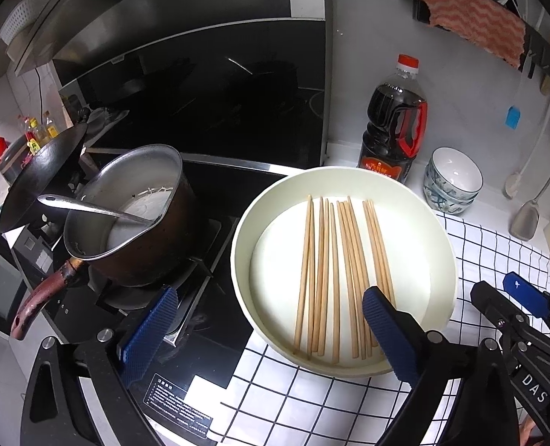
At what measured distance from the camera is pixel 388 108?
273mm

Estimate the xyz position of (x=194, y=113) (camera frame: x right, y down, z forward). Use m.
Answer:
(-0.165, -0.227, 0.419)

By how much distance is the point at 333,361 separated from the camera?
224 millimetres

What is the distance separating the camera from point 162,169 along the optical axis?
315 mm

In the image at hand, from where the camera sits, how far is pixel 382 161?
337 millimetres

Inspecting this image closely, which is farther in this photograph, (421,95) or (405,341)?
(421,95)

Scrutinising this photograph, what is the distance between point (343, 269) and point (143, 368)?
0.273m

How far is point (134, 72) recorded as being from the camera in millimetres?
360

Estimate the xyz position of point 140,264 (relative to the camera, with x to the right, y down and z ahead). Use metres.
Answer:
(-0.147, 0.045, 0.221)

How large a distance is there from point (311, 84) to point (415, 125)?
0.555 feet

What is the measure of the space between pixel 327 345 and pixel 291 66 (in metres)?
0.383

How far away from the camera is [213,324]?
0.926 ft

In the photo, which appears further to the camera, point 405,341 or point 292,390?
point 292,390

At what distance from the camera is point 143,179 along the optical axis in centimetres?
32.8

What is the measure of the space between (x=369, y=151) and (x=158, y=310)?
14.43 inches

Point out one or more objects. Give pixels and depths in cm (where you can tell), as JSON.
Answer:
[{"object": "metal pot", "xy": [166, 238], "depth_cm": 23.1}, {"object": "dark wok", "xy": [40, 174]}, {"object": "round white plate", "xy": [440, 235], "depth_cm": 26.3}]

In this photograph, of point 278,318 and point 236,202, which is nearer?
point 278,318

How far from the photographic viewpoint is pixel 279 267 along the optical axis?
12.06 inches
